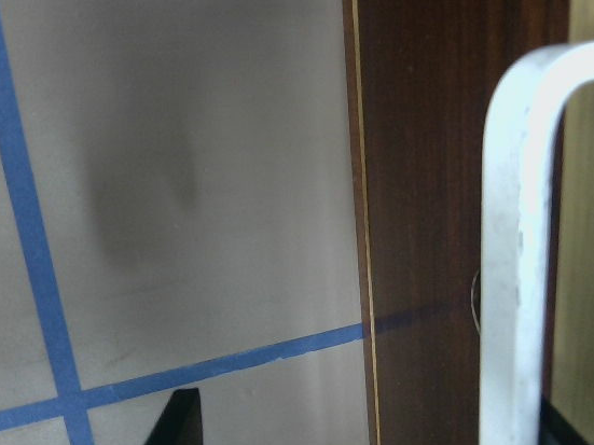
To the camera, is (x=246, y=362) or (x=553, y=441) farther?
(x=246, y=362)

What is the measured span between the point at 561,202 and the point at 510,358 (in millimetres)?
41

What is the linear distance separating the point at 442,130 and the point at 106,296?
6.45 inches

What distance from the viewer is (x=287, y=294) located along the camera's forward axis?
0.262 metres

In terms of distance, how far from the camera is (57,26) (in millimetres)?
201

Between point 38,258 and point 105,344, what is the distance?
5.0 cm

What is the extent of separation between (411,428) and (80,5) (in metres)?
0.241

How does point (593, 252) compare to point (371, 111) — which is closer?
point (593, 252)

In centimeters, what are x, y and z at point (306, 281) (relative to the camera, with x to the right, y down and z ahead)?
(0.5, 3.1, 26.4)

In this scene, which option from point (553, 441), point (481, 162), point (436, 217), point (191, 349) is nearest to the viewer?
point (553, 441)

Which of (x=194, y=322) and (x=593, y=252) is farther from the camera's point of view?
(x=194, y=322)

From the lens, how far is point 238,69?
22.8 cm

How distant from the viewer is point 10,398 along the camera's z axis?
0.228m

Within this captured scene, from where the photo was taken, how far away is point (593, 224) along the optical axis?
116 mm

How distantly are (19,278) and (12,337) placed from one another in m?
0.027

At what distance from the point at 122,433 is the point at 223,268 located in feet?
0.314

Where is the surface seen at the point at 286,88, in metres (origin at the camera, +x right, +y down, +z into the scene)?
(-0.005, -0.063, 0.237)

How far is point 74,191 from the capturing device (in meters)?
0.217

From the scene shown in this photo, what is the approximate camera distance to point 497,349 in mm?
125

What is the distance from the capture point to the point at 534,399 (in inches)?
4.75

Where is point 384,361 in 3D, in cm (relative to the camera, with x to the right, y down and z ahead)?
(4.6, 7.3, 26.3)

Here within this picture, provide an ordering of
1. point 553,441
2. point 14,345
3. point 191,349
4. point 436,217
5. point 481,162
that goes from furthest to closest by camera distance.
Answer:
1. point 191,349
2. point 14,345
3. point 436,217
4. point 481,162
5. point 553,441

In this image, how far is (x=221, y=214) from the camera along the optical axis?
241mm
